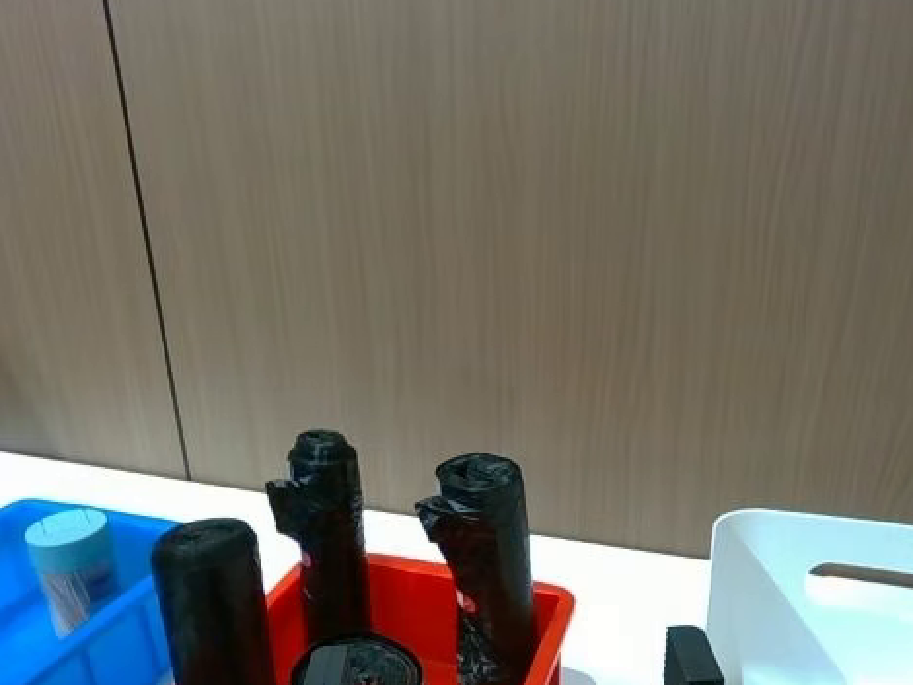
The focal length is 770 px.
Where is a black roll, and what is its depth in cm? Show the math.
Position in the image: (207, 565)
Opposite edges: (177, 684), (273, 670)
Size in pixels = √((273 − 177)² + (684 − 670)²) = 97 px
Physical size ≈ 4.2 cm
Distance from the camera = focal length × physical size ÷ size in pixels = 770 × 4.2 ÷ 97 = 33.3 cm
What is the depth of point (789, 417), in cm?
57.2
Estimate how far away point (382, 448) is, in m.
0.690
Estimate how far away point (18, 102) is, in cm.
66.6
